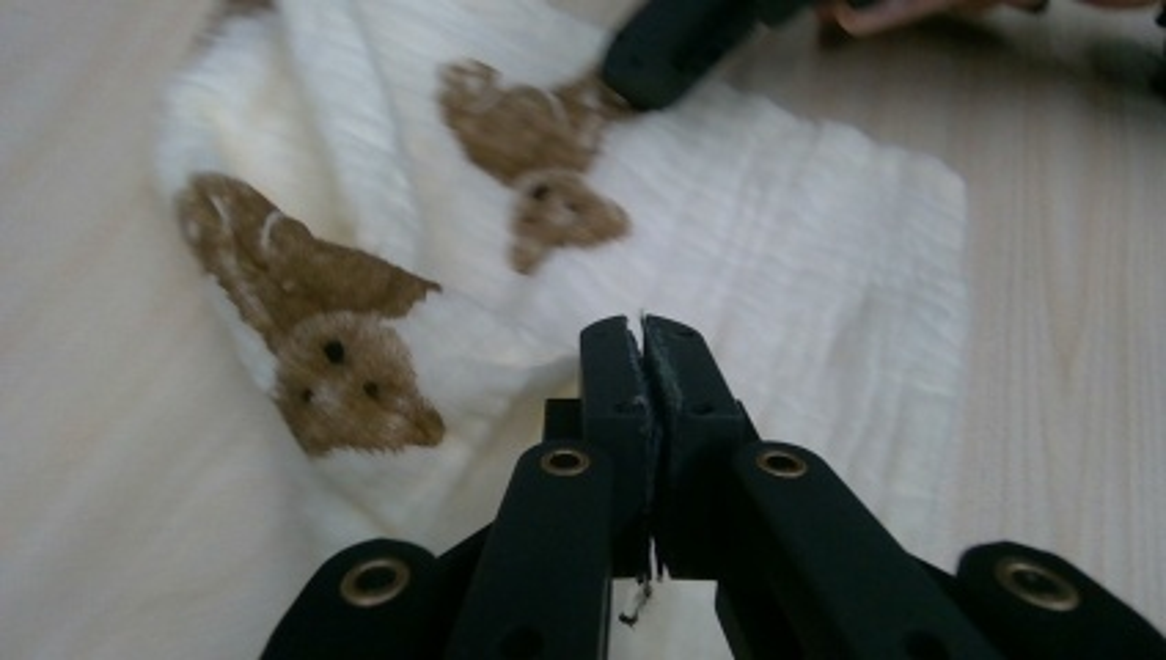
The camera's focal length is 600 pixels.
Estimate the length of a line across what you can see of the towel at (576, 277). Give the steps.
Physical span ≈ 19.3 cm
Edge pixels: (208, 279), (961, 276)
Span in pixels = √((961 - 208)² + (279 - 276)²) = 753 px
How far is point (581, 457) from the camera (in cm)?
7.4
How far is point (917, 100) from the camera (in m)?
0.21
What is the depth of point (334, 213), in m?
0.15
